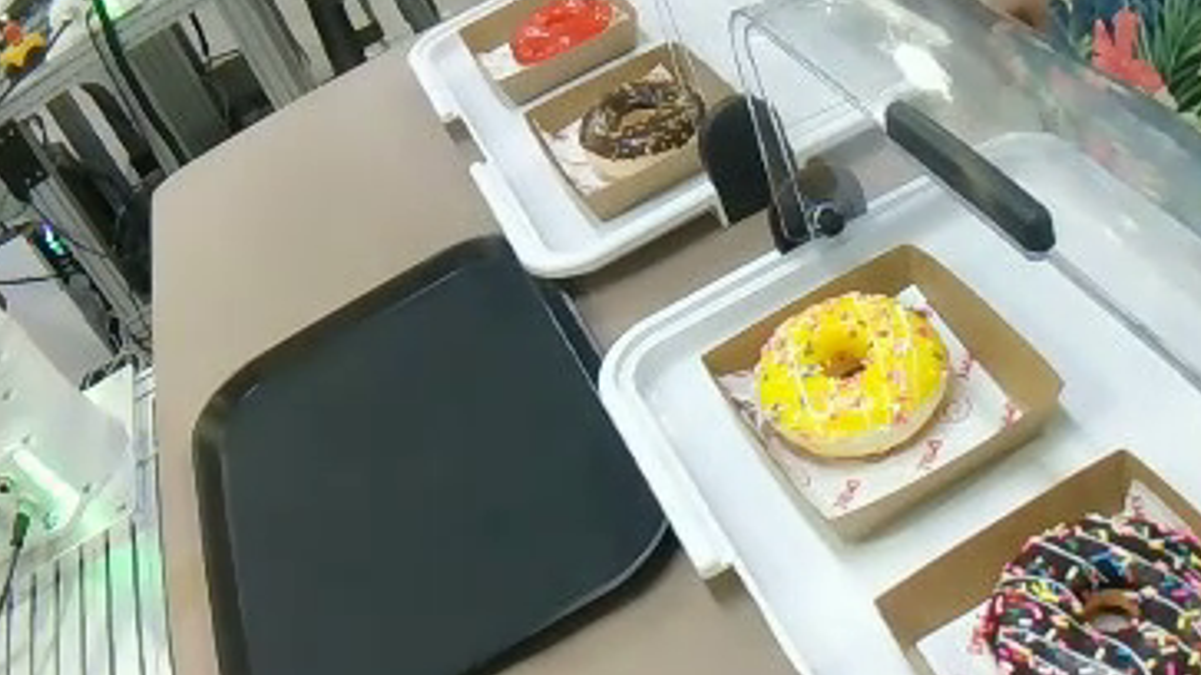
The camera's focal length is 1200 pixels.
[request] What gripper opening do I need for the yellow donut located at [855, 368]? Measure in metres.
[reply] About 0.094 m.
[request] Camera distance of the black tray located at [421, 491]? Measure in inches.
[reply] About 25.7 in.
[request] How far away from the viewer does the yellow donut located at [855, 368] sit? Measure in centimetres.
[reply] About 58.5 cm.
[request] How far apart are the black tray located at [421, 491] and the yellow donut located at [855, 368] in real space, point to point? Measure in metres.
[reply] About 0.255 m.
